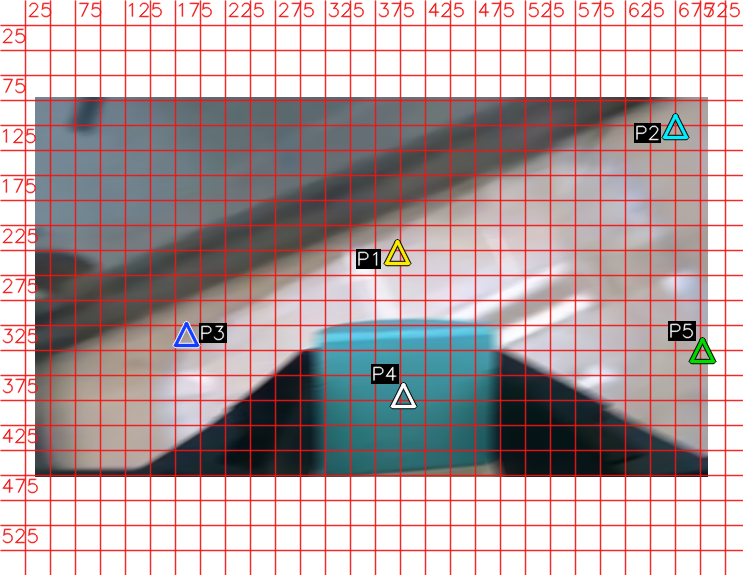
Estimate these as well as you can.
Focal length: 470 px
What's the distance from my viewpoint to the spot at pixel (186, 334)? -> Estimated at 20.8 centimetres.
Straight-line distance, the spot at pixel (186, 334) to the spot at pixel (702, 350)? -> Around 22.0 centimetres, point to point.
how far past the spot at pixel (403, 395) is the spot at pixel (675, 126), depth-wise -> Just about 13.1 centimetres.
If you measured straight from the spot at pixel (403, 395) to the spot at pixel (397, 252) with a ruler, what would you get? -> Estimated: 12.8 centimetres.
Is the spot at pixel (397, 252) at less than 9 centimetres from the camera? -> No
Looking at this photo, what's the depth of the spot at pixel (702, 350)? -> Around 19.8 centimetres.
